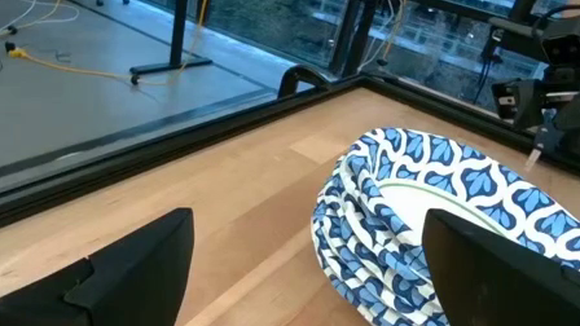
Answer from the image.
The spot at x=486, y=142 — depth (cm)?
approximately 74.0cm

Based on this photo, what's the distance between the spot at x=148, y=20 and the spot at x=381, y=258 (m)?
approximately 4.399m

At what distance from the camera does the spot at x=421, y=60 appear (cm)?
approximately 318.0cm

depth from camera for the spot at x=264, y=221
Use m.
approximately 0.379m

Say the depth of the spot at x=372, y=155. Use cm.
approximately 33.0cm

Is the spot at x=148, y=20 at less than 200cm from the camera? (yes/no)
no

